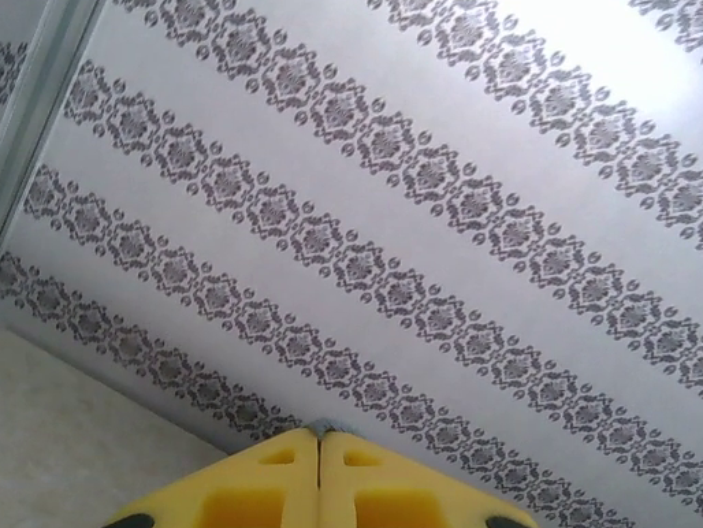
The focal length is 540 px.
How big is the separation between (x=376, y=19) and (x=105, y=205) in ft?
1.20

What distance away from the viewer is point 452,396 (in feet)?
2.31

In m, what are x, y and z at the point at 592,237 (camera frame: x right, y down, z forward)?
(0.267, -0.030, 0.613)

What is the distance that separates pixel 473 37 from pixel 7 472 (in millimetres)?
653

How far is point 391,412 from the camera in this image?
0.72m

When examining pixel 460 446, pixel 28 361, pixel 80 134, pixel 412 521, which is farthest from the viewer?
pixel 460 446

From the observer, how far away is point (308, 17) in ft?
1.72

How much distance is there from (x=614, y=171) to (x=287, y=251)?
36.4 centimetres

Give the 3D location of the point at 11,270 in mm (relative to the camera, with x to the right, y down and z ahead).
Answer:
(-428, 8, 645)

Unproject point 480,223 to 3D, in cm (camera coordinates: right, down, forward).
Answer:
(14.3, -4.5, 61.0)

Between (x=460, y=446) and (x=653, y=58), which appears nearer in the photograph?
(x=653, y=58)

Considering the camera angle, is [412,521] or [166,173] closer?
[412,521]

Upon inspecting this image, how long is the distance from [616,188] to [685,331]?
208 mm

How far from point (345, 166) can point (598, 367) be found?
40.0 cm

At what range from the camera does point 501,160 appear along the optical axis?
22.88 inches

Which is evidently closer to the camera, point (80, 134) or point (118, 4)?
point (118, 4)

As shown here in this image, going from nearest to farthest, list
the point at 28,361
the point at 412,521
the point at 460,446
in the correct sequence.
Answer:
the point at 412,521 < the point at 28,361 < the point at 460,446

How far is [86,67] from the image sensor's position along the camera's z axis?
545 mm

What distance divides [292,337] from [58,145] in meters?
0.35

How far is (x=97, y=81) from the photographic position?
551 mm

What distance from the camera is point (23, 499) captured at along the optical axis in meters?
0.53

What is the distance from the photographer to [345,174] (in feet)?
1.94

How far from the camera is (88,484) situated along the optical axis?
1.918ft
